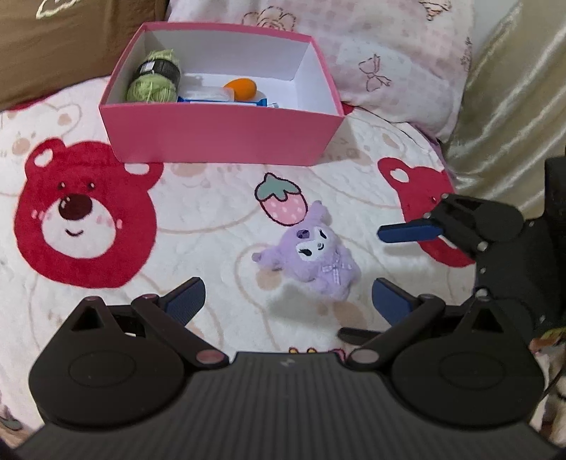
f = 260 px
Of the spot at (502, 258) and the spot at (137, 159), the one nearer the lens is the spot at (502, 258).
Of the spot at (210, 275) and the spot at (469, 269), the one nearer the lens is the spot at (210, 275).
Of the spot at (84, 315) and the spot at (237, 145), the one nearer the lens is the spot at (84, 315).
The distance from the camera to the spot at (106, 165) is 29 cm.
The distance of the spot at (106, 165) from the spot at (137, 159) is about 5 cm.
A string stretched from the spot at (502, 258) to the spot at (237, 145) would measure 30 cm.
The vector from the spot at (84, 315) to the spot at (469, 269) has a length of 50 cm.
